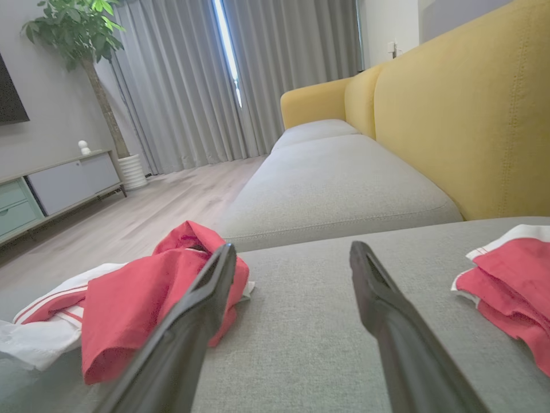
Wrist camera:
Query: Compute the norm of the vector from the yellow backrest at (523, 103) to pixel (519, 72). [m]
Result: 0.05
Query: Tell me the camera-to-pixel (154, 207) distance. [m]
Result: 2.37
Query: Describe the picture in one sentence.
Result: A gripper's two dark fingers reach over a grey seat with red and white cloth items on either side, in a living room with a yellow-backed sofa, grey curtains, a low cabinet and a potted tree.
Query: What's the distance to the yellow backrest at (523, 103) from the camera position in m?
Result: 0.43
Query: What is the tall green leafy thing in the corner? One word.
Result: Plant
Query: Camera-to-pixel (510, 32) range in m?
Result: 0.44
